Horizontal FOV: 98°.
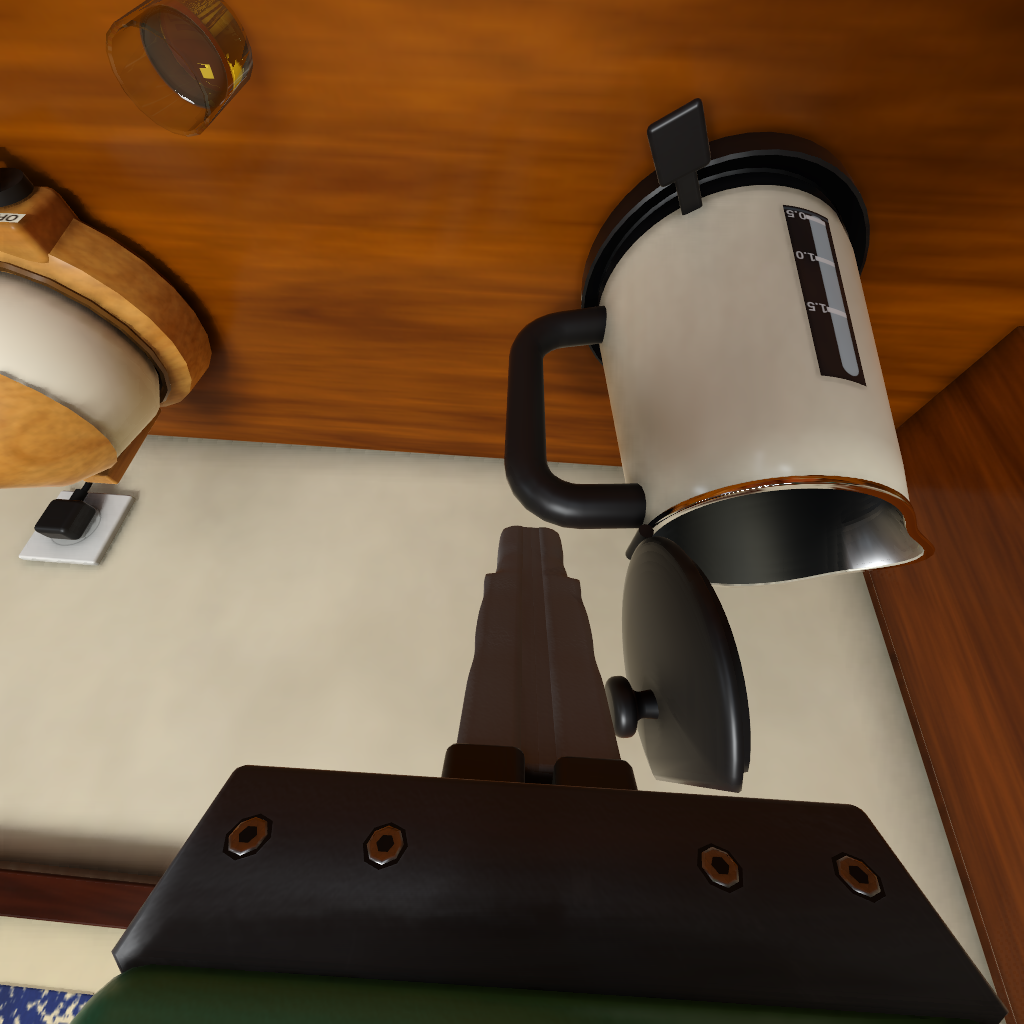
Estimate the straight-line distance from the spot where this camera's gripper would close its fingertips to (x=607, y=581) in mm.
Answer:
320

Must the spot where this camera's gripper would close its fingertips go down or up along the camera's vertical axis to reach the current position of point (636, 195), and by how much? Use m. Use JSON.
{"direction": "up", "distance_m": 0.204}

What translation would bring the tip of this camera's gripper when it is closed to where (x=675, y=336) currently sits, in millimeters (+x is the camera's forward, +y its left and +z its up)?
(59, -77, 103)

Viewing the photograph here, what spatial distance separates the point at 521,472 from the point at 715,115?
0.730 feet

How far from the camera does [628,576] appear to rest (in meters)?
0.23

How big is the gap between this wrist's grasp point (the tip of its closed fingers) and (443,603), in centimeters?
30.8

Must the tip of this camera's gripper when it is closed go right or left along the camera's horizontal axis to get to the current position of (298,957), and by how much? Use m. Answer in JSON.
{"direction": "left", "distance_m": 0.026}

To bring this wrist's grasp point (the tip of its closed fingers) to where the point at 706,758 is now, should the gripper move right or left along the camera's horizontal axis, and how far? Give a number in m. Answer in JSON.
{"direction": "right", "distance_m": 0.058}

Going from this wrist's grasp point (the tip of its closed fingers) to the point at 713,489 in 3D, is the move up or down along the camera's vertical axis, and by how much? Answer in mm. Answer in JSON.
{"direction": "up", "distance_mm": 23}

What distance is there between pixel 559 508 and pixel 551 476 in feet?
0.06

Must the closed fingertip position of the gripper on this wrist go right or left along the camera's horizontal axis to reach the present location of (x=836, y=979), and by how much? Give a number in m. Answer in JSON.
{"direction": "right", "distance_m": 0.023}

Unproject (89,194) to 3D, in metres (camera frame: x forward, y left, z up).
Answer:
(0.305, 0.289, 0.217)

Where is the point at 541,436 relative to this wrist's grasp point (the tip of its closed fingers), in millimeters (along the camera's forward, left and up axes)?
(79, -10, 55)

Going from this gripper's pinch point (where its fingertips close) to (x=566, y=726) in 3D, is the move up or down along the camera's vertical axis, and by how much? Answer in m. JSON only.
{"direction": "down", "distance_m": 0.024}

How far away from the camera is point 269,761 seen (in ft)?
1.27

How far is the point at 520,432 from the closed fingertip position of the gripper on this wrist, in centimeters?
9.5

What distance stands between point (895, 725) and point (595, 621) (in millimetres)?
279

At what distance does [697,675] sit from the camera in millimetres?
150

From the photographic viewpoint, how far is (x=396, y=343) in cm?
39.7

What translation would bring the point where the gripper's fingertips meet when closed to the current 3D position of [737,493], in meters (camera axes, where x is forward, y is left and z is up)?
(0.015, -0.086, 0.021)
